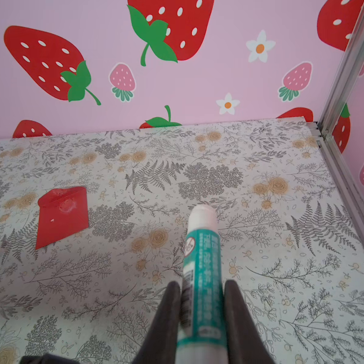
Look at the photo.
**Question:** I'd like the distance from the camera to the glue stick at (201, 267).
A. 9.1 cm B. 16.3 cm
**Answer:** A

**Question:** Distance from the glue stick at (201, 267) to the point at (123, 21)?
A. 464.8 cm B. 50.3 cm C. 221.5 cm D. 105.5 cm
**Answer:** B

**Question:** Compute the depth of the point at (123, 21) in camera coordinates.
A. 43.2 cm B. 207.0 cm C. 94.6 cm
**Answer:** A

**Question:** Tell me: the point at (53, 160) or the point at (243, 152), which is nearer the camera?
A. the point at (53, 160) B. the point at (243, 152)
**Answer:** B

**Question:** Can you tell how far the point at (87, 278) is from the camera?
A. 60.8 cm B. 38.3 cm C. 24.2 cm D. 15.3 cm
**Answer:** B

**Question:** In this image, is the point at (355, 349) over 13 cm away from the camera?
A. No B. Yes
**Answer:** B

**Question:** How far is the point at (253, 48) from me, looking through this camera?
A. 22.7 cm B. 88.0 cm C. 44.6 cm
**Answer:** C

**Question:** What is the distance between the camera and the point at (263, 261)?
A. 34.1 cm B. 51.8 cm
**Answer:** A

